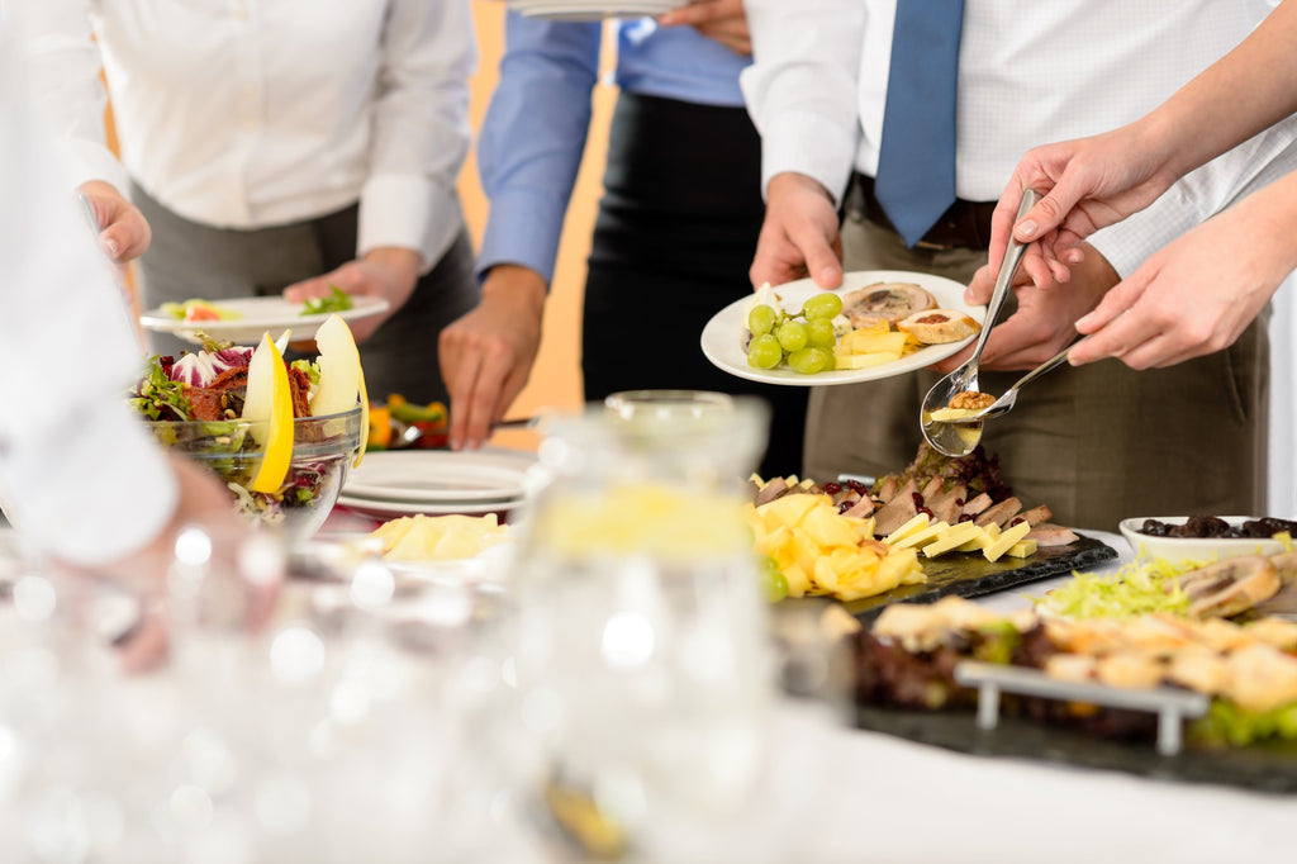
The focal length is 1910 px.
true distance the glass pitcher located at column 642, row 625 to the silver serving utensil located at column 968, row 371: 0.8 m.
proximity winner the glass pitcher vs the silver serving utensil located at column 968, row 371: The glass pitcher.
